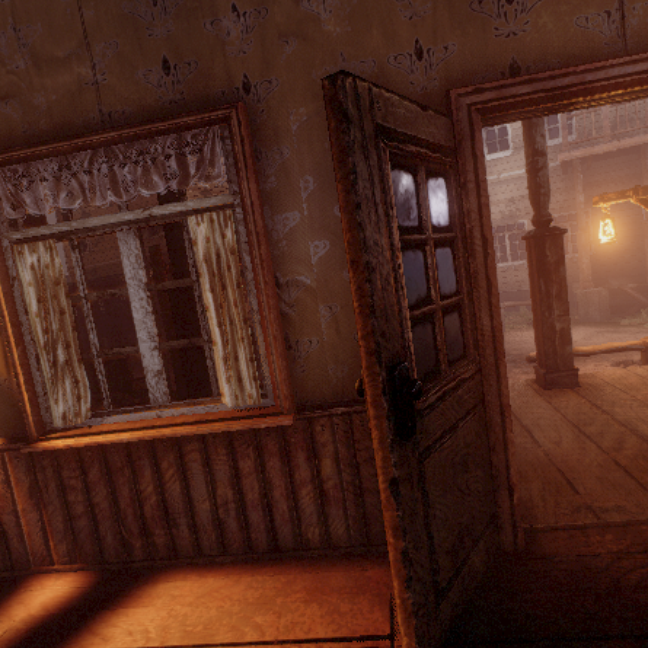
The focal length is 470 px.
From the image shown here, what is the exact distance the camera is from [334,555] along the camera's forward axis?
2.61 meters

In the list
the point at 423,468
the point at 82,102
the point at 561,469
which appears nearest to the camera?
the point at 423,468

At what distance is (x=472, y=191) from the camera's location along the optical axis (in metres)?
2.20

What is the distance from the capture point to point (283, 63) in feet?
7.72

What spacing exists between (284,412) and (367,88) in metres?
1.61

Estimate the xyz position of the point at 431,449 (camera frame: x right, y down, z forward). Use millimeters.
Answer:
(443, 513, 1886)

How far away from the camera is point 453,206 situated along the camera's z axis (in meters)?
2.21

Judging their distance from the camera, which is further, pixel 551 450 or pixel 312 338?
pixel 551 450

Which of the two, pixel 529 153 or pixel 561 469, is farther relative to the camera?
pixel 529 153

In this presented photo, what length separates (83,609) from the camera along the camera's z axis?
8.19 feet

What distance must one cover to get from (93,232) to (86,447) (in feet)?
4.06

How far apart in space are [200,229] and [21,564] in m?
2.37

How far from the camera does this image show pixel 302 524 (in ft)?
8.59

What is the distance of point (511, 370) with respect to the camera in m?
9.57

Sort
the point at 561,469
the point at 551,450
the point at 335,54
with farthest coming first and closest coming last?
the point at 551,450 > the point at 561,469 > the point at 335,54

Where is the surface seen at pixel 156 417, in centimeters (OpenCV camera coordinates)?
(-94, 53, 265)

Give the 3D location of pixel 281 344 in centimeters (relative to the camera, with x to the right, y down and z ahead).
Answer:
(-22, 11, 247)

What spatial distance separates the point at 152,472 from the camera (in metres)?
2.71

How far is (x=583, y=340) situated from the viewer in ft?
37.0

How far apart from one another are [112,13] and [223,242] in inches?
50.8

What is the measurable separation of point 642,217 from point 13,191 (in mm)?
17125

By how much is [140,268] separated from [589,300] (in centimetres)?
1383

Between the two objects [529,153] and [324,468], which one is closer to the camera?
[324,468]
